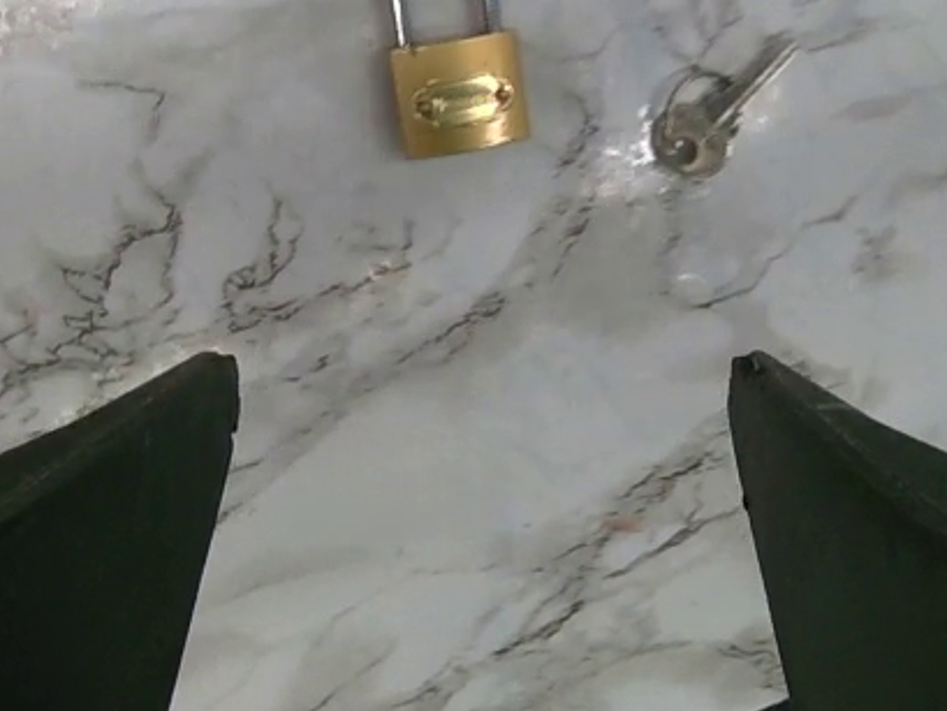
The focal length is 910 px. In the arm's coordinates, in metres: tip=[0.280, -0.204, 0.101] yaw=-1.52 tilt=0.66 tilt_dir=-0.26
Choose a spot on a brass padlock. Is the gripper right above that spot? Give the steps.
Brass padlock: at (459, 86)
Going straight down, the gripper lands at: (419, 248)
Offset right in the image ≈ 0.009 m
Offset up in the image ≈ 0.041 m
Image right, in the arm's axes = (cos(yaw), sin(yaw)) = (cos(-1.52), sin(-1.52)) = (0.051, -0.999)
Image up, in the arm's axes = (-sin(yaw), cos(yaw)) = (0.999, 0.051)
Move = offset right × image right + offset up × image up = 0.009 × (0.051, -0.999) + 0.041 × (0.999, 0.051) = (0.041, -0.007) m
Goal = tip + move = (0.280, -0.204) + (0.041, -0.007) = (0.321, -0.211) m
Length of the move = √(0.041² + (-0.007)²) = 0.042 m
Lined up (within 0.02 m)? 0.042 ≥ 0.02, so no
